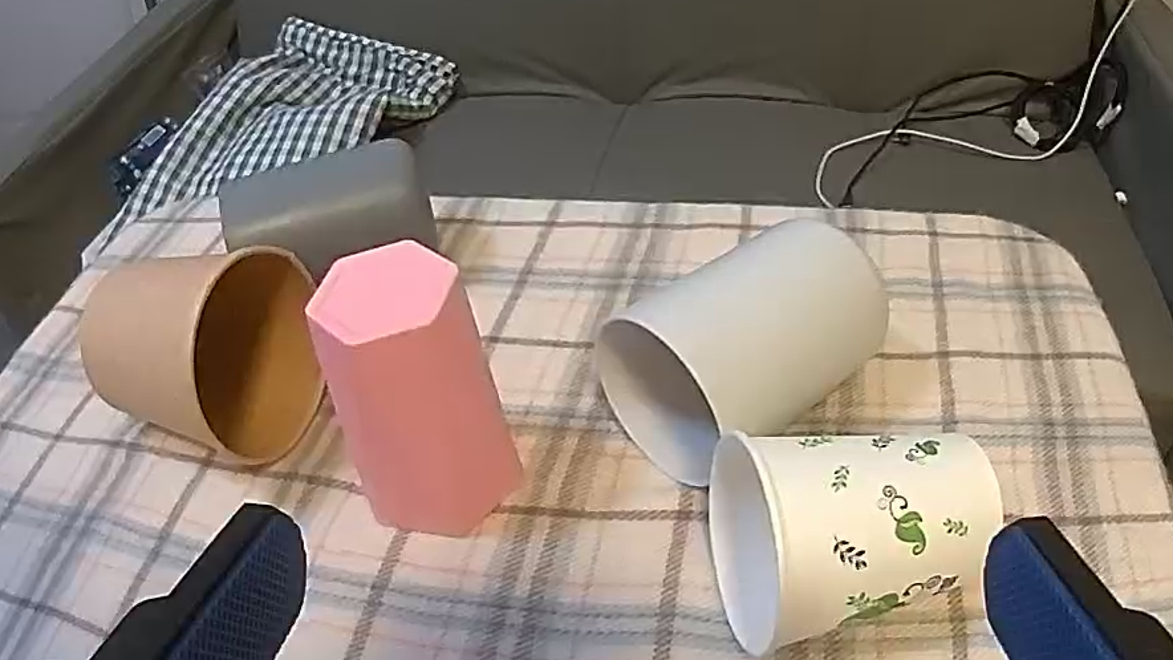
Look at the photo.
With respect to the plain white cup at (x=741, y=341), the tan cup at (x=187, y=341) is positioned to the left in the frame.
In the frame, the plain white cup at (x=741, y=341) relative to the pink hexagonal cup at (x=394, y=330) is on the right.
